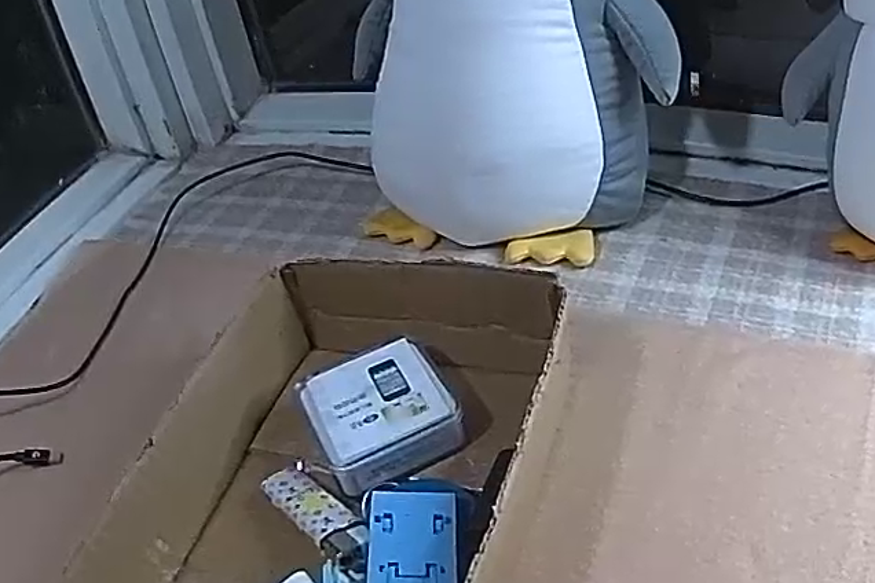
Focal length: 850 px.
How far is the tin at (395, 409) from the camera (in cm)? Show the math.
Physical span ≈ 7.1 cm
Endpoints: (314, 443), (450, 387)
Span in pixels = √((450 - 314)² + (443 - 387)²) = 147 px
Depth = focal length · physical span / span in pixels = 850 · 7.1 / 147 = 41.1 cm
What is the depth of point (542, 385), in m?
0.362
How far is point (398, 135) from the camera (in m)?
0.515
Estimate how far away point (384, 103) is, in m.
0.519
